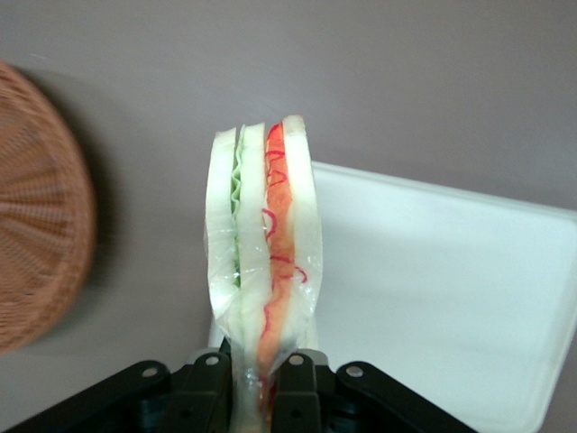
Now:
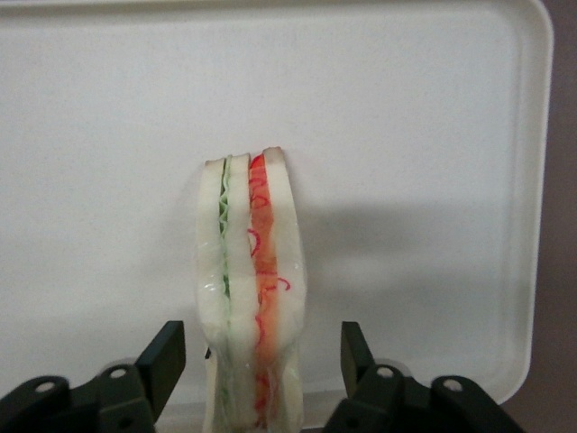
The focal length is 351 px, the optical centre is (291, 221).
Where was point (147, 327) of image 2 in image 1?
[332, 345]
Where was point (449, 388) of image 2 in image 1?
on the gripper
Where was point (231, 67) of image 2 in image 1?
[427, 221]
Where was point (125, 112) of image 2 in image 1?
[364, 230]
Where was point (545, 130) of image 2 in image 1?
out of view
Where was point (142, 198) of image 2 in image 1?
[356, 276]
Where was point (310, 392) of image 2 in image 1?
hidden
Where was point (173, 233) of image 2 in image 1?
[366, 298]
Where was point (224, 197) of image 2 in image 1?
moved
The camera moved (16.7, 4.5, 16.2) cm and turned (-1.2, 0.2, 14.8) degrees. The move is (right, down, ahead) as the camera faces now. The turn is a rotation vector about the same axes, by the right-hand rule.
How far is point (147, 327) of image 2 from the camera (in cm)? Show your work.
Match in image 1: (332, 345)
Lens distortion: small
Corrected for the turn = (332, 345) rotated by (1.2, -0.2, -14.8) degrees = (360, 323)
Disparity in x = 360 - 147 = 213 px
Pixels from centre = 360 - 291 = 69 px
Depth = (focal length * move right - pixels from centre * move ahead) / disparity = (351 * 16.7 - 69 * 16.2) / 213 = (5861.7 - 1117.8) / 213 = 4743.9 / 213 = 22.3 cm
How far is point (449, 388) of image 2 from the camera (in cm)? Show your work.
Match in image 1: it moves with the camera, so can't triangulate
Depth: about 10.0 cm
